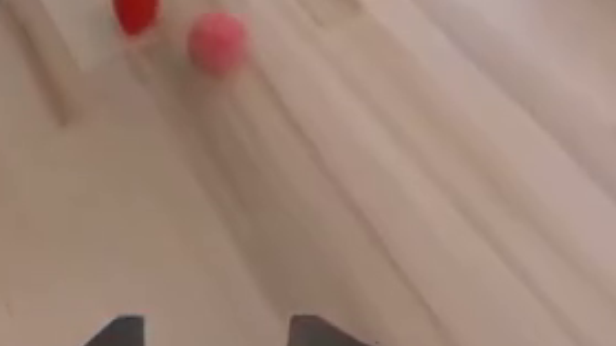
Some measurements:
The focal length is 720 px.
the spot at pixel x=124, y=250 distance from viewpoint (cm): 28
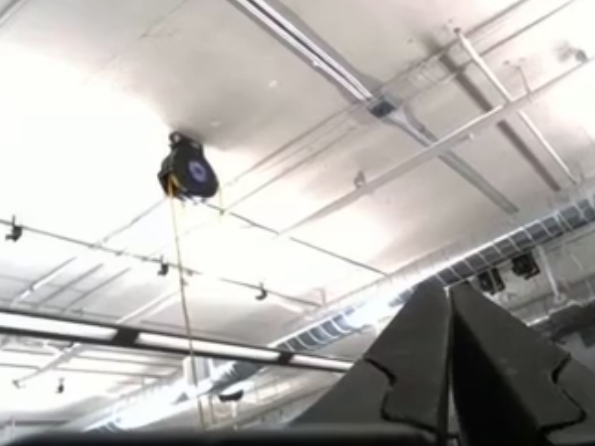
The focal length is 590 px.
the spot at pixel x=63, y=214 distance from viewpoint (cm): 325
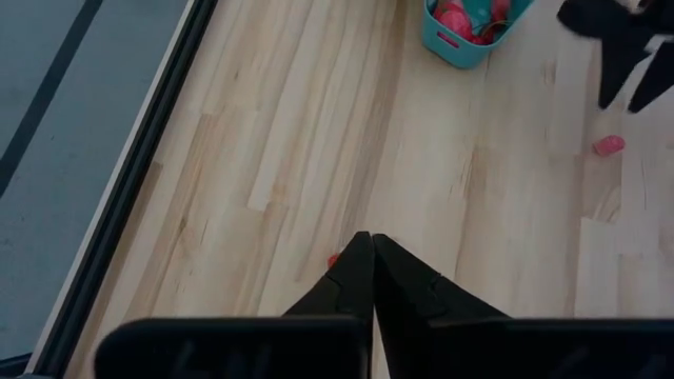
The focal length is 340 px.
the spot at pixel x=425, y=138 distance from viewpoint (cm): 43
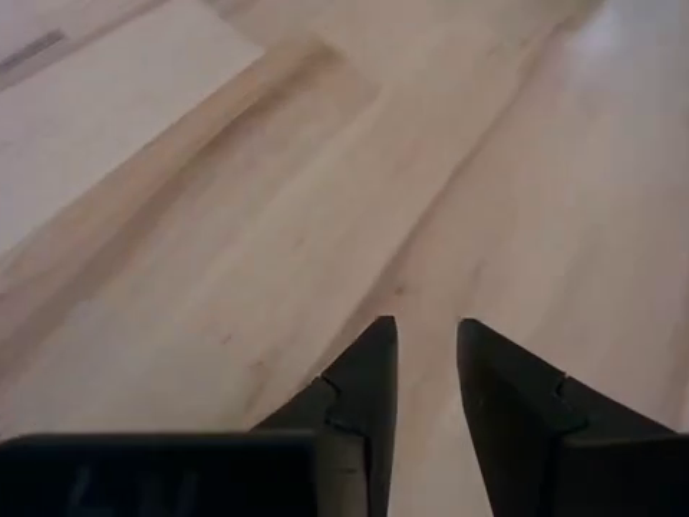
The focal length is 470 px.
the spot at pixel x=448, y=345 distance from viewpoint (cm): 18
